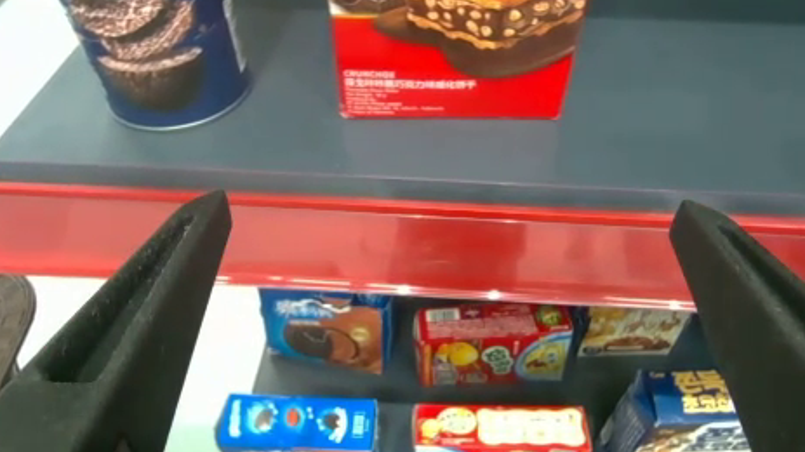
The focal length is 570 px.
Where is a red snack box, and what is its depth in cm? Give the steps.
Position in the image: (480, 444)
Edge pixels: (414, 443), (589, 446)
Apparent size = √((589 - 414)² + (446 - 443)²) = 175 px
Actual size ≈ 14.7 cm
Distance = focal length · actual size / apparent size = 570 · 14.7 / 175 = 47.9 cm
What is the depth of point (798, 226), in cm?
21.3
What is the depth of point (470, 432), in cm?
48.2
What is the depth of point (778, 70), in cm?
27.0
